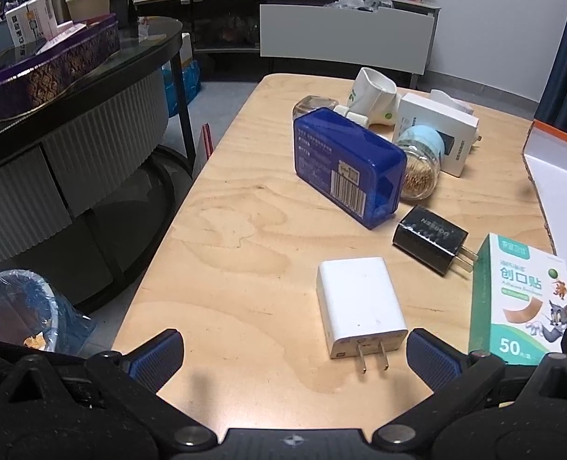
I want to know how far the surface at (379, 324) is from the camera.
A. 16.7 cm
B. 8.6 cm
A.
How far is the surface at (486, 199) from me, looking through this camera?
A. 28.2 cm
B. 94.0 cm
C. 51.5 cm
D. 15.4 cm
A.
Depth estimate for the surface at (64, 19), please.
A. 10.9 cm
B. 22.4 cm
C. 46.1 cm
C.
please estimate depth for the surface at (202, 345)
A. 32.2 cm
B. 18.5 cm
B.
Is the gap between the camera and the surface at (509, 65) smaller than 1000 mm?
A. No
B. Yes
A.
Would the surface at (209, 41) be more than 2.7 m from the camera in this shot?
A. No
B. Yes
A.
